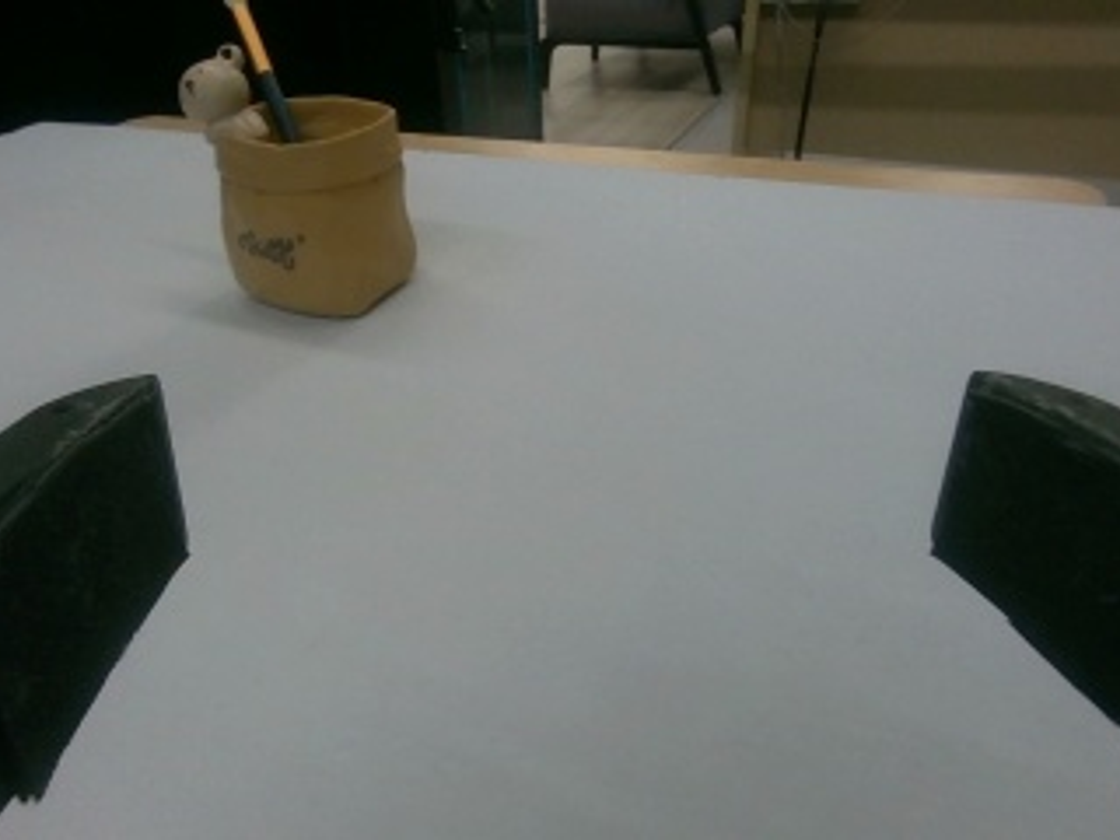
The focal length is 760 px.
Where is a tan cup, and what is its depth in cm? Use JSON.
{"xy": [316, 222], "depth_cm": 30.7}
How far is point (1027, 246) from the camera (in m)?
0.340
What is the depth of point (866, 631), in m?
0.182
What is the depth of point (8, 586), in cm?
6.2
